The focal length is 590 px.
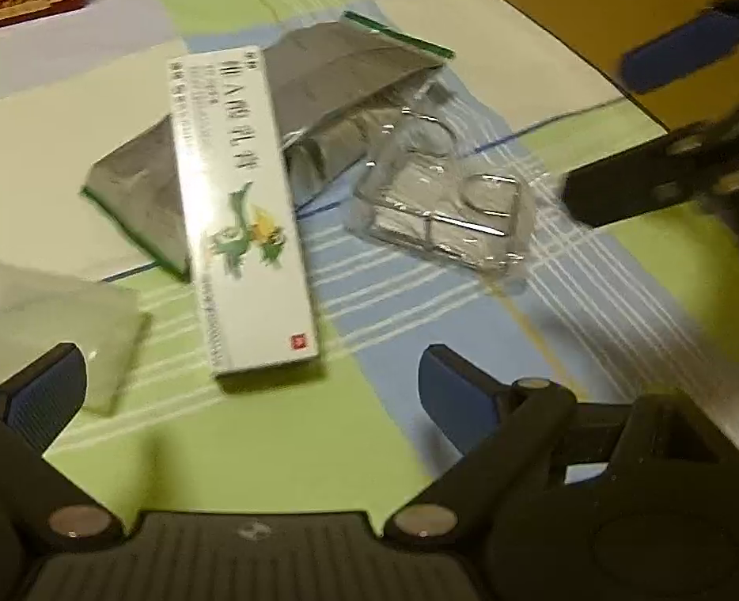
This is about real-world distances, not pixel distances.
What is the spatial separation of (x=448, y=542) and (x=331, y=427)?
14.7 cm

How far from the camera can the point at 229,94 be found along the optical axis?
21.0cm

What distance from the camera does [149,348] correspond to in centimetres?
22.2

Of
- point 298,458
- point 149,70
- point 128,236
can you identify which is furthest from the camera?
point 149,70

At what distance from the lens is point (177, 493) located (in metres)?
0.19

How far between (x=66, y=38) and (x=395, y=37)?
236mm

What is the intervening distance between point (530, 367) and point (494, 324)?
0.02 meters

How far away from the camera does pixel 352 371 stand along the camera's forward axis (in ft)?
0.74

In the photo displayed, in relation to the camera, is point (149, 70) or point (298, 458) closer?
point (298, 458)

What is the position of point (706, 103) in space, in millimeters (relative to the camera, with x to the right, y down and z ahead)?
(201, -103, 292)

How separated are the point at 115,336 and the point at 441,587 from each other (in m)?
0.20

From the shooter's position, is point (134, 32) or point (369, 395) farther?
point (134, 32)

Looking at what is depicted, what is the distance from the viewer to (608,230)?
278 millimetres

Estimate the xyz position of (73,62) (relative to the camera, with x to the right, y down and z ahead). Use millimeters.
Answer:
(-192, -155, 332)

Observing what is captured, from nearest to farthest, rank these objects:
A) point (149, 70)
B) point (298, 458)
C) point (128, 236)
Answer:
point (298, 458) < point (128, 236) < point (149, 70)

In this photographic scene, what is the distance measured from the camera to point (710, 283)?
26.1 centimetres

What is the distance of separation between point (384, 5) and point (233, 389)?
309 mm

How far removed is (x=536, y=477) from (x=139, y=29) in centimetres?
39.4

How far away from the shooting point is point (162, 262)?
0.794 ft

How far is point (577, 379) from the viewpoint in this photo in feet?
0.75

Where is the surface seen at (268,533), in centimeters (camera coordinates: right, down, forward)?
(-1.1, 2.7, 6.5)

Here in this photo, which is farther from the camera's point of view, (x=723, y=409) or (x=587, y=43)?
(x=587, y=43)

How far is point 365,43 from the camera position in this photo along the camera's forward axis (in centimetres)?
29.8
